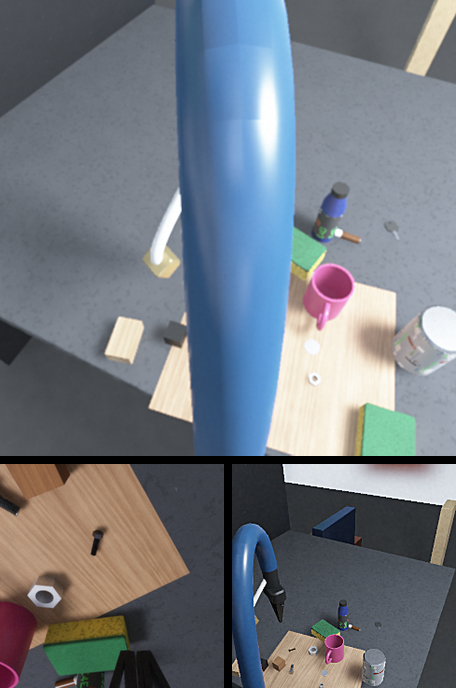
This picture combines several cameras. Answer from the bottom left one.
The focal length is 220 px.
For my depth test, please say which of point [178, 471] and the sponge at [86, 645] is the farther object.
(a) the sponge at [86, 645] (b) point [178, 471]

a

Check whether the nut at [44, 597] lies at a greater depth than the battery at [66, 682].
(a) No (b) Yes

a

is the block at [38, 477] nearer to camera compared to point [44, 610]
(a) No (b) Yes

b

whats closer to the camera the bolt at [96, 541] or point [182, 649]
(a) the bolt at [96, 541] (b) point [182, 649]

a

